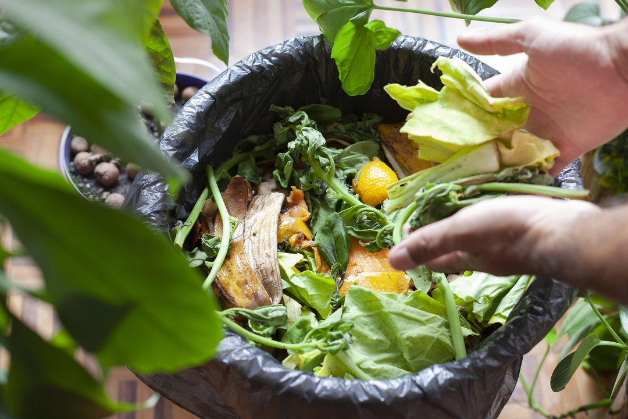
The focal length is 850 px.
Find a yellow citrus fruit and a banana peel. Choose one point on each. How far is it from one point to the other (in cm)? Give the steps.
Yellow citrus fruit: pixel (373, 182), depth ≈ 90.9 cm
Banana peel: pixel (243, 244), depth ≈ 86.9 cm
Offset in the image plane ≈ 14.9 cm
Depth offset = 90.9 − 86.9 = 4.0 cm
Straight-line distance = √(offset in the image plane² + depth offset²) = √(14.9² + 4.0²) = 15.4 cm
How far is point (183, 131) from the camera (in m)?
0.865
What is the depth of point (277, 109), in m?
0.955
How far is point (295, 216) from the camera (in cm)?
91.4
